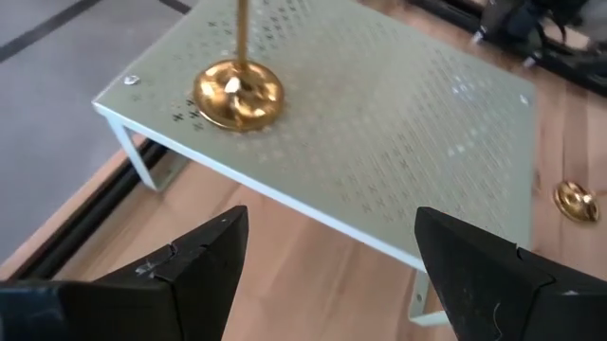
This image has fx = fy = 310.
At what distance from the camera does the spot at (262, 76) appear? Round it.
From where the picture was taken, the spot at (262, 76) is about 22cm away.
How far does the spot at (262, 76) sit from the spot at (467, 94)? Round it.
Measured in 3D, the distance from the spot at (467, 94) to the spot at (262, 76) is 19cm.
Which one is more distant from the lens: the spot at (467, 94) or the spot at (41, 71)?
Of the spot at (467, 94) and the spot at (41, 71), the one with the larger depth is the spot at (41, 71).
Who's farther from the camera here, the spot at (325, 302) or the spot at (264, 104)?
Of the spot at (325, 302) and the spot at (264, 104), the one with the larger depth is the spot at (325, 302).
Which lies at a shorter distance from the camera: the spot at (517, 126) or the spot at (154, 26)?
Of the spot at (517, 126) and the spot at (154, 26), the camera is closer to the spot at (517, 126).
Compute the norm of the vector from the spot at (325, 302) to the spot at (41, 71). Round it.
The Euclidean distance from the spot at (325, 302) to the spot at (41, 71) measures 162cm.
